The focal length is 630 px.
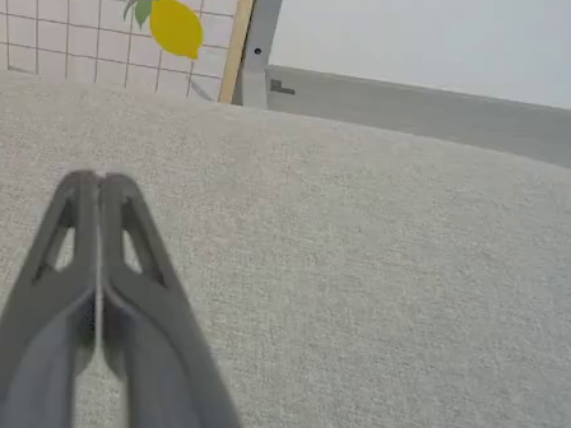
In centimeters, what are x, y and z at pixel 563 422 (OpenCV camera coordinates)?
(10.8, 8.3, 31.3)

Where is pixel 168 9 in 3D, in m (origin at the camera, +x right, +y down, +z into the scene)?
(-0.157, -0.295, 0.887)

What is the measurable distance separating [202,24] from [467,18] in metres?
0.458

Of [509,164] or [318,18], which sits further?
[318,18]

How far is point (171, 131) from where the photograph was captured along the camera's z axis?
0.405 metres

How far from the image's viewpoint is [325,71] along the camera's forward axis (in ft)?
3.872

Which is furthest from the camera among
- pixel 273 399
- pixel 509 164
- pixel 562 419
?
pixel 509 164

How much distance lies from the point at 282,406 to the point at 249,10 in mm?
729

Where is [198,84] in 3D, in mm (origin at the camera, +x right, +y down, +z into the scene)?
(-125, -196, 959)

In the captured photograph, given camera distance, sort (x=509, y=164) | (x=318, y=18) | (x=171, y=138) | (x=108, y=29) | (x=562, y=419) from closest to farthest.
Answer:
1. (x=562, y=419)
2. (x=171, y=138)
3. (x=509, y=164)
4. (x=108, y=29)
5. (x=318, y=18)

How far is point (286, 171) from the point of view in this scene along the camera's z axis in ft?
1.312

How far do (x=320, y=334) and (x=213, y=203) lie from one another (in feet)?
0.302

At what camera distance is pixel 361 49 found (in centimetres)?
115.3

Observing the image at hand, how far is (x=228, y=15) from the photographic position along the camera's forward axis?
0.901 meters

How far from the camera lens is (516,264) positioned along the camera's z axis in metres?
0.390

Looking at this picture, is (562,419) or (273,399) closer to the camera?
(273,399)

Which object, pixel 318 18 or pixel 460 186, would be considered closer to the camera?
pixel 460 186

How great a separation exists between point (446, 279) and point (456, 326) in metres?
0.032

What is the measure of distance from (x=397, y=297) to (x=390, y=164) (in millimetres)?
124

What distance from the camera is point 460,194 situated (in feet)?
1.420

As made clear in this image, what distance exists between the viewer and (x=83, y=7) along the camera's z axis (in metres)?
0.875

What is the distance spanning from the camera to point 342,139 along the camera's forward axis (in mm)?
453

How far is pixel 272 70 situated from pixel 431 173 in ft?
2.532
